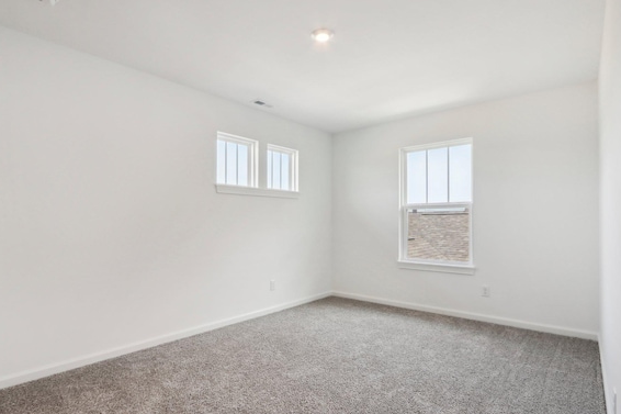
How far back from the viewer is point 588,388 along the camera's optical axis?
2490mm

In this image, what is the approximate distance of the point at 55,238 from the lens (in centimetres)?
269

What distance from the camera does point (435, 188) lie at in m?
4.67

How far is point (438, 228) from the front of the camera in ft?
15.1

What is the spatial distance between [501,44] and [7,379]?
4434 mm

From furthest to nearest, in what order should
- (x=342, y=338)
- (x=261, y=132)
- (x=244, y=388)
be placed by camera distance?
(x=261, y=132) > (x=342, y=338) > (x=244, y=388)

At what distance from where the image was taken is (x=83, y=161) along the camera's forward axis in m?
2.88

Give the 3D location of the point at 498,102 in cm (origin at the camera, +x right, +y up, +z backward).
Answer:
(214, 118, -413)

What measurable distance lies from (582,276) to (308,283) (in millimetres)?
3164

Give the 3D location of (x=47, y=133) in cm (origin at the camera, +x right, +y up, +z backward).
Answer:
(-203, 57, -269)

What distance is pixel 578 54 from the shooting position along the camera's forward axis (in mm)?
3030

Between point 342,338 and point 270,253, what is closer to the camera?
point 342,338

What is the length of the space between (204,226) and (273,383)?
1.86 m

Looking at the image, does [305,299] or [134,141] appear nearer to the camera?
[134,141]

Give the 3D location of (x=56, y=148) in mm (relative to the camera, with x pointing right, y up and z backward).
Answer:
(-1995, 455, -2733)

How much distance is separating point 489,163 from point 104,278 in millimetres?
4175

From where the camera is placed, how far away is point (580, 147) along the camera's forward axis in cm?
363

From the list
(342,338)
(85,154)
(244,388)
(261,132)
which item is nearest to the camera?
(244,388)

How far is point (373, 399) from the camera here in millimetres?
2311

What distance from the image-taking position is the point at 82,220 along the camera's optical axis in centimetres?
285

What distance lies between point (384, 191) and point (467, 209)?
3.69 ft

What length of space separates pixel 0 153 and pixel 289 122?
10.4 feet

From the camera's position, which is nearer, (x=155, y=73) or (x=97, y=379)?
(x=97, y=379)
